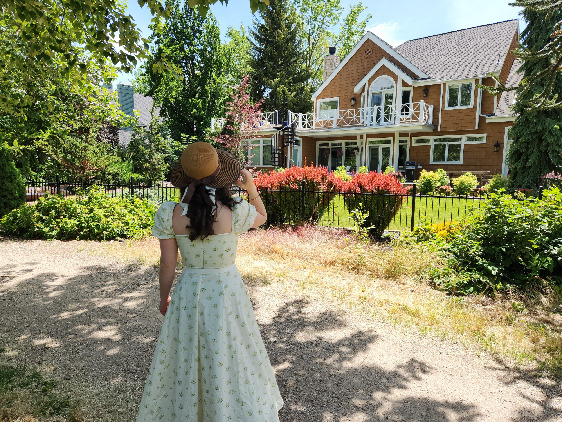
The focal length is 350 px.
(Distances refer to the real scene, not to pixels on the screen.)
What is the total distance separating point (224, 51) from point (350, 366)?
2768 cm

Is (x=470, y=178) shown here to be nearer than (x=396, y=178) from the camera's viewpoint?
No

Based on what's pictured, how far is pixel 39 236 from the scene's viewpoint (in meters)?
8.50

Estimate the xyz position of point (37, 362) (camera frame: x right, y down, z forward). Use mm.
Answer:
(-2259, 1402, 3289)

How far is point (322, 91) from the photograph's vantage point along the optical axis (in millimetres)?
24297

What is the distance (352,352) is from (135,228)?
669 centimetres

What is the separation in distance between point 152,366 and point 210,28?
28553 mm

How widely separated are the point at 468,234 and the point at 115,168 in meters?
15.0

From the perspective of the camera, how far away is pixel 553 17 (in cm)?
1316

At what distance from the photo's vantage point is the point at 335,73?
2367 centimetres

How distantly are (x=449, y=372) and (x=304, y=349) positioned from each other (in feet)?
4.47

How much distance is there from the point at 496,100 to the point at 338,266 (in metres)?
17.7

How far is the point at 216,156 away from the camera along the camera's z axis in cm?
203

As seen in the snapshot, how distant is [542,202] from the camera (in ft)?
17.3

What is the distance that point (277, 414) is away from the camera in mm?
2314

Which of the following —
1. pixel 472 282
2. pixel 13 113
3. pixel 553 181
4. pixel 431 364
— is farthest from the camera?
pixel 553 181

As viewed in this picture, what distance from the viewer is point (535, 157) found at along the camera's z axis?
13.5 meters

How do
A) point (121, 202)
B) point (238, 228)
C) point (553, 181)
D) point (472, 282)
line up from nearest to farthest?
point (238, 228), point (472, 282), point (121, 202), point (553, 181)

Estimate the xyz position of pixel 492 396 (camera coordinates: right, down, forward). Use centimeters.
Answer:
(172, 151, 288)

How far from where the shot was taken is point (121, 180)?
16.6m

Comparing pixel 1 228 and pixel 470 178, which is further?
pixel 470 178

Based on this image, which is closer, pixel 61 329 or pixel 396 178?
pixel 61 329

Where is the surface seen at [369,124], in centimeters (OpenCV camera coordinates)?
(529, -517, 2119)
